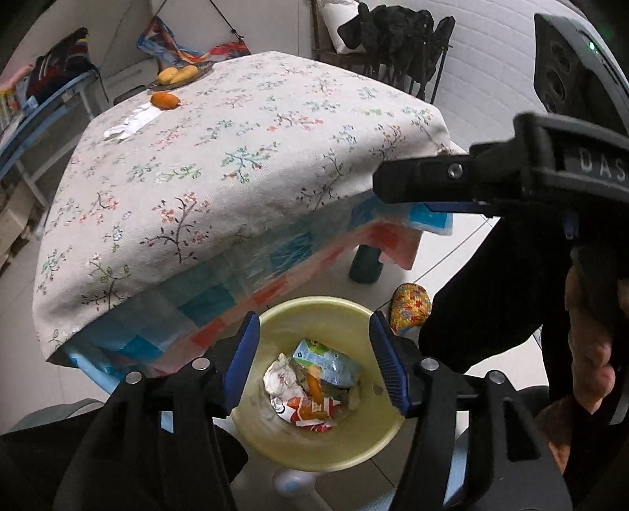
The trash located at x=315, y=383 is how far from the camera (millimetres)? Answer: The camera is 377 millimeters from the trash located at x=315, y=383.
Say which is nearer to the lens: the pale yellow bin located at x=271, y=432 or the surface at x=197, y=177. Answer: The nearer one is the surface at x=197, y=177.
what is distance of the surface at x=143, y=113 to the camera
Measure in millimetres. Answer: I'd say 245 millimeters.
